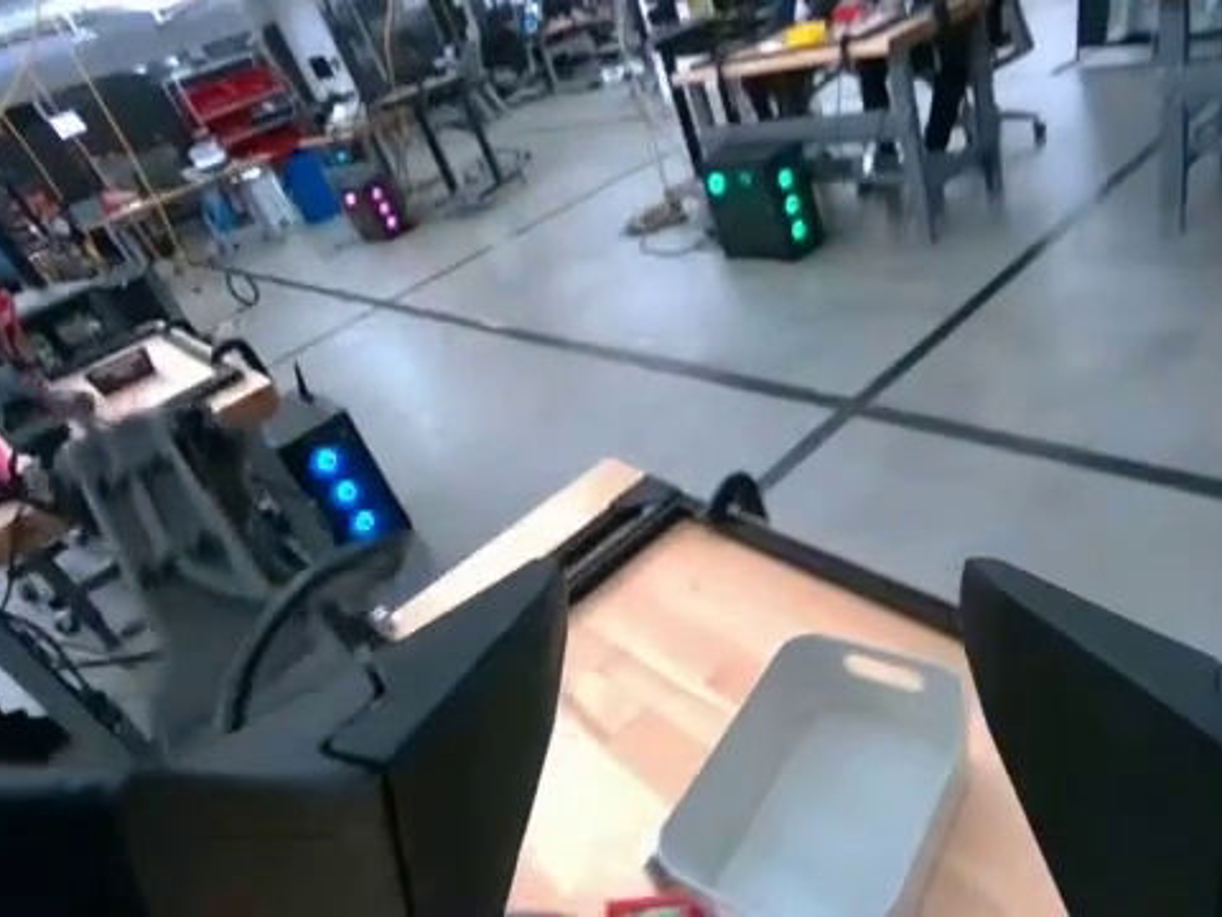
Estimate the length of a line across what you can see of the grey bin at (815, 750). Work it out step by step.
True span ≈ 14.8 cm
Opposite edges: (719, 740), (940, 839)
Span in pixels = √((940 - 719)² + (839 - 740)²) = 242 px
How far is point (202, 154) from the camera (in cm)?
559.3
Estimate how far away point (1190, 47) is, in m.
2.816
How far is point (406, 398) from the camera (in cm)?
375.5
